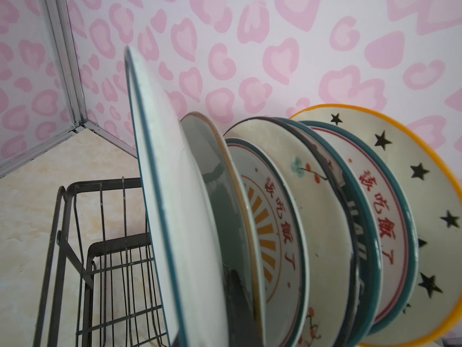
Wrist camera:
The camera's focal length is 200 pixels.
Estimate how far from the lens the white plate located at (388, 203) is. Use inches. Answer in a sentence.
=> The white plate located at (388, 203) sits about 5.6 in away.
